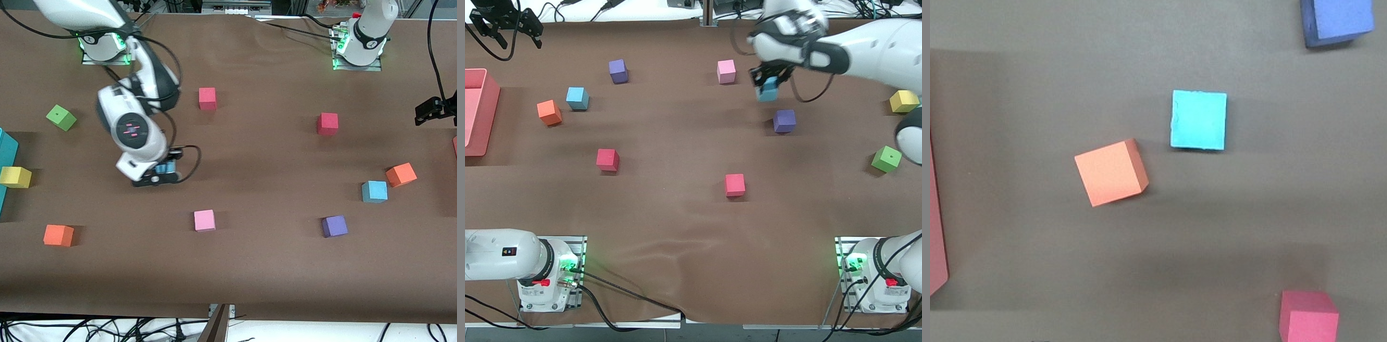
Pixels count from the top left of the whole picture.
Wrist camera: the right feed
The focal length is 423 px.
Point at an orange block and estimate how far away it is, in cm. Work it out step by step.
Position in the image: (1111, 173)
Opposite edges: (1104, 147), (1121, 199)
Span in the image = √((1121 - 1104)² + (199 - 147)²) = 55 px
Actual span ≈ 6.0 cm
Distance from the camera = focal length × actual span / span in the image = 423 × 6.0 / 55 = 46.1 cm
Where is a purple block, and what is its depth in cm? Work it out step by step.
Position in the image: (1338, 9)
Opposite edges: (1301, 16), (1372, 4)
Span in the image = √((1372 - 1301)² + (16 - 4)²) = 72 px
Actual span ≈ 7.6 cm
Distance from the camera = focal length × actual span / span in the image = 423 × 7.6 / 72 = 44.6 cm
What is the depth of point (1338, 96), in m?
0.506
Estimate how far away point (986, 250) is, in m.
0.549
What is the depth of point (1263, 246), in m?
0.545
